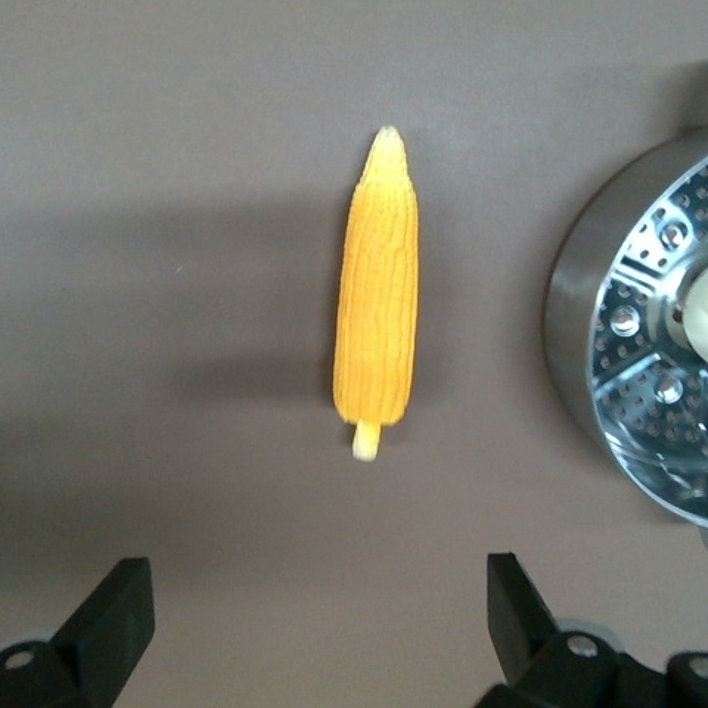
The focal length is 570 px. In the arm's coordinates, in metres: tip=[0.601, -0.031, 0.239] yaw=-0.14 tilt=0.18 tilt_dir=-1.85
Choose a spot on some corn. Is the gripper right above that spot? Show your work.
Corn: pixel (373, 369)
Where the gripper would land: (345, 362)
Error right in the picture ≈ 0.018 m
Error up in the picture ≈ -0.004 m
Picture right, in the arm's axes = (cos(yaw), sin(yaw)) = (cos(-0.14), sin(-0.14)) = (0.990, -0.140)
Picture up, in the arm's axes = (-sin(yaw), cos(yaw)) = (0.140, 0.990)
Move = error right * picture right + error up * picture up = 0.018 * (0.990, -0.140) + (-0.004) * (0.140, 0.990) = (0.017, -0.006) m
Goal = tip + move = (0.601, -0.031) + (0.017, -0.006) = (0.618, -0.037) m
Length of the move = sqrt(0.017^2 + (-0.006)^2) = 0.018 m
Lined up (within 0.02 m)? 0.018 < 0.02, so yes
